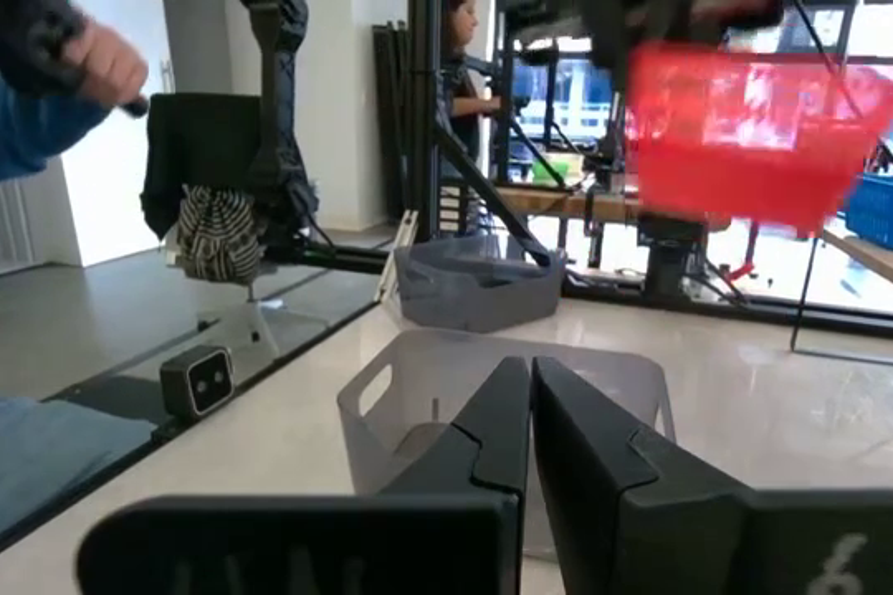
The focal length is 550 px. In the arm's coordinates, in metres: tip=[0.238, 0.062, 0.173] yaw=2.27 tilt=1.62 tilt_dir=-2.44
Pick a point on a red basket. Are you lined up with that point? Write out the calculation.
Red basket: at (730, 124)
Going straight down, the gripper lands: below the picture
Gap right in the picture ≈ 0.111 m
Gap up in the picture ≈ 0.202 m
Picture right, in the arm's axes = (cos(yaw), sin(yaw)) = (cos(2.27), sin(2.27)) = (-0.644, 0.765)
Picture up, in the arm's axes = (-sin(yaw), cos(yaw)) = (-0.765, -0.644)
Move = gap right * picture right + gap up * picture up = 0.111 * (-0.644, 0.765) + 0.202 * (-0.765, -0.644) = (-0.226, -0.045) m
Target = tip + move = (0.238, 0.062) + (-0.226, -0.045) = (0.012, 0.017) m
Distance to move = sqrt((-0.226)^2 + (-0.045)^2) = 0.230 m
Lined up (within 0.02 m)? 0.230 >= 0.02, so no
